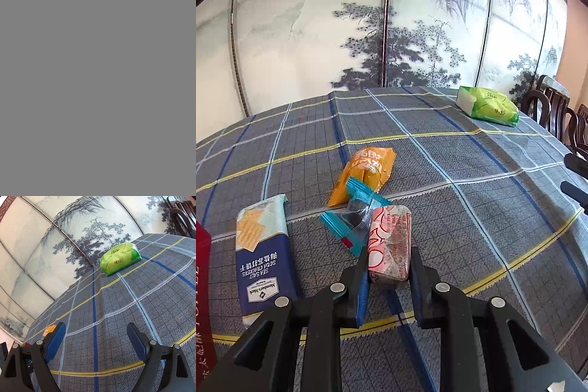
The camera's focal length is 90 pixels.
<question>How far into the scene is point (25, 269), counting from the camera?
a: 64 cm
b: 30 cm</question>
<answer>a: 64 cm</answer>
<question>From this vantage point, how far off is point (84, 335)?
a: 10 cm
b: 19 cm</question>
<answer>b: 19 cm</answer>
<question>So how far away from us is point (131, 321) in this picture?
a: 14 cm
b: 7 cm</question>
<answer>a: 14 cm</answer>
